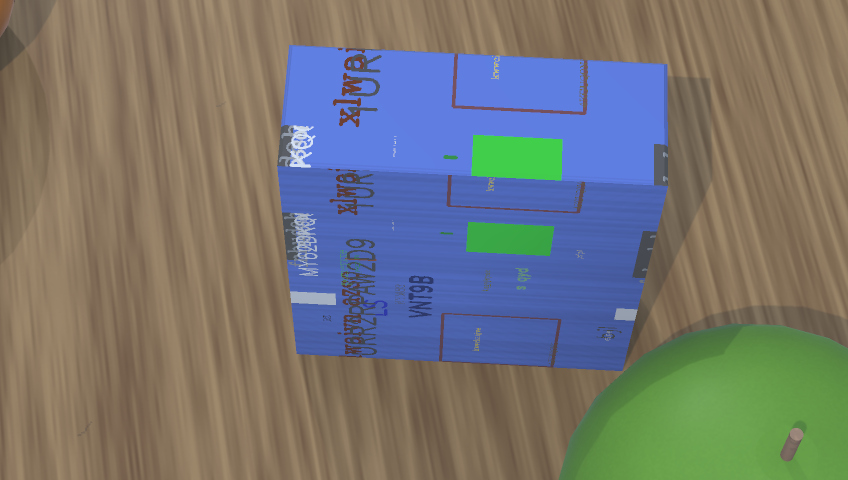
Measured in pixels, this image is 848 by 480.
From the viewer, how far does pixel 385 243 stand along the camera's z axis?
409mm

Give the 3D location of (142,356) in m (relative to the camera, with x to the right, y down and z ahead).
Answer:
(-0.066, 0.027, 0.460)

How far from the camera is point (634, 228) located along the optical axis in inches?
15.68

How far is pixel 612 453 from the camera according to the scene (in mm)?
383

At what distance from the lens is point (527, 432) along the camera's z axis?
1.485 feet

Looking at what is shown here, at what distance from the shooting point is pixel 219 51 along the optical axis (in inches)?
19.70

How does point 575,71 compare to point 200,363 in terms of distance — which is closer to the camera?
point 575,71

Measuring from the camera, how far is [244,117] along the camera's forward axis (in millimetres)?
491

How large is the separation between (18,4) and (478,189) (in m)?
0.173

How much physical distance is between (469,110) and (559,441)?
0.098m

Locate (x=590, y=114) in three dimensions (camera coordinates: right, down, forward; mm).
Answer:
(33, -25, 389)

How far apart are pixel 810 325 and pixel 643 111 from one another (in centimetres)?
10.2

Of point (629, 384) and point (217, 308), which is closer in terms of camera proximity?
point (629, 384)

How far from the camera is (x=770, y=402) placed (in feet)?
1.234

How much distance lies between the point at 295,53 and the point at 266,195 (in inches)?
3.59

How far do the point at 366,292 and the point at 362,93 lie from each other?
0.185 feet

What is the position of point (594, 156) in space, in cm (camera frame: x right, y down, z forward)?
(3.3, -1.6, 38.4)

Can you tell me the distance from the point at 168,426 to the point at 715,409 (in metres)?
0.137

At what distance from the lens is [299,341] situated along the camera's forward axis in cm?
45.4

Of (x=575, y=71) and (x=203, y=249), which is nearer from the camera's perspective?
(x=575, y=71)

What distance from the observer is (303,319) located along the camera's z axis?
1.455 feet
